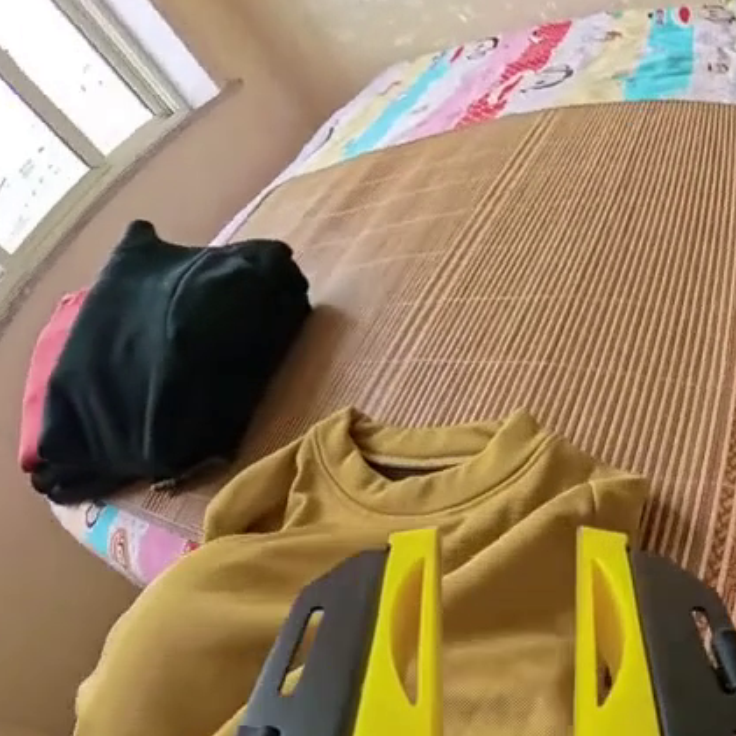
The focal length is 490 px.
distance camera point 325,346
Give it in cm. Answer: About 65.3 centimeters
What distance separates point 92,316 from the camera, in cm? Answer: About 63.7 centimeters
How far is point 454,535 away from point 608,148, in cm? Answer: About 61.8 centimeters
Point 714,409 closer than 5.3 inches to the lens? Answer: No
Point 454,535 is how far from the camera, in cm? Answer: About 32.1 centimeters
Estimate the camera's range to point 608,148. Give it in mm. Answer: About 649 millimeters
